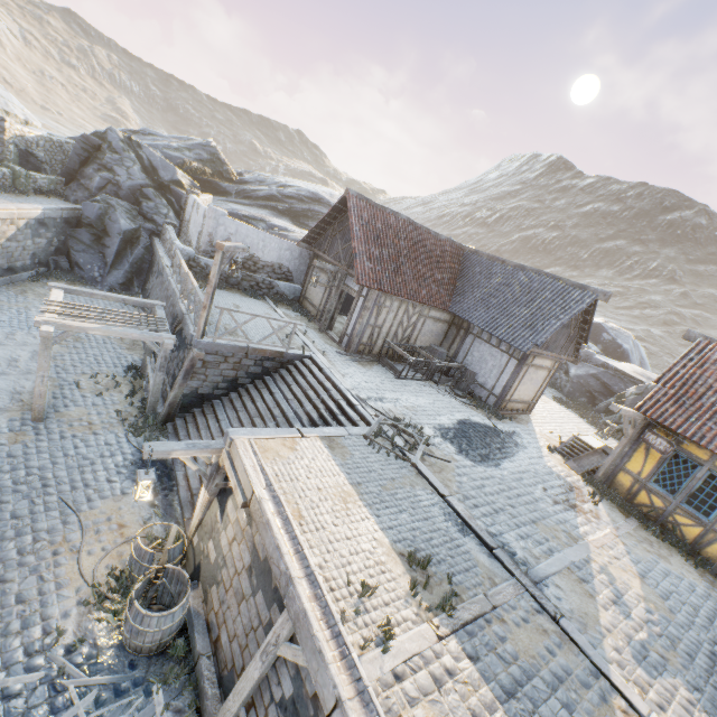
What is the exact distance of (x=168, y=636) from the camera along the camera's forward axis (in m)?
6.36

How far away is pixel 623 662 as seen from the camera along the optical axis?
5996 mm

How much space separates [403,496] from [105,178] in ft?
78.6

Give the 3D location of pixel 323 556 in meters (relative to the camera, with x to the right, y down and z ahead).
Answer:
(-0.56, 3.14, 5.70)

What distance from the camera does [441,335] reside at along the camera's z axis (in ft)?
57.5

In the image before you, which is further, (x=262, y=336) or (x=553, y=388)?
(x=553, y=388)

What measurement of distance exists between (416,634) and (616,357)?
3422 cm

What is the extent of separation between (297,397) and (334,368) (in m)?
1.97

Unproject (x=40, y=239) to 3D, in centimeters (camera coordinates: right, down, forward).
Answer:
(-1571, -590, 1773)

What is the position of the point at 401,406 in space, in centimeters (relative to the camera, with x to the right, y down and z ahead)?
(147, 162, 1222)

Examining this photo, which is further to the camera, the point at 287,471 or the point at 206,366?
the point at 206,366

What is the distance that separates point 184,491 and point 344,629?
258 inches

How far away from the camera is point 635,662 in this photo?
240 inches

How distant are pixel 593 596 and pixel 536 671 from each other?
9.39 feet

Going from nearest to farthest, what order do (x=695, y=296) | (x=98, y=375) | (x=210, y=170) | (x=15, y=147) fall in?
1. (x=98, y=375)
2. (x=15, y=147)
3. (x=210, y=170)
4. (x=695, y=296)

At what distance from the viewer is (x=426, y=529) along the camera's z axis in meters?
7.17

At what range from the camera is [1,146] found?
17797 millimetres

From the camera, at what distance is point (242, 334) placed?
1264 centimetres

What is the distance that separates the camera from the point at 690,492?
1050 cm

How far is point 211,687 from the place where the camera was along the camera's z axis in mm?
6012

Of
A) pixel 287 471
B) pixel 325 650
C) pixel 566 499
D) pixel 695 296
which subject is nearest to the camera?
pixel 325 650

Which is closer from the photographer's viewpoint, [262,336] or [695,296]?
[262,336]

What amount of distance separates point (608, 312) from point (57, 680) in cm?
7699
